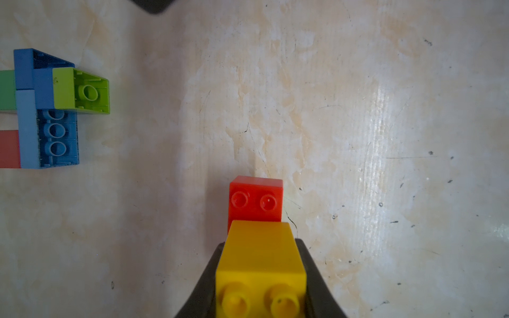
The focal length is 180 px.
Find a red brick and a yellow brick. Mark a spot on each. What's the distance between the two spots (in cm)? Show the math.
Red brick: at (256, 199), depth ~ 10.1 cm
Yellow brick: at (260, 264), depth ~ 6.8 cm
Gap across the image ~ 1.5 cm
Depth gap = 10.1 - 6.8 = 3.3 cm
Straight-line distance = sqrt(gap across the image**2 + depth gap**2) = sqrt(1.5**2 + 3.3**2) = 3.6 cm
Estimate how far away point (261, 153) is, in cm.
16.1
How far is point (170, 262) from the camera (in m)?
0.18
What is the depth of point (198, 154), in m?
0.17
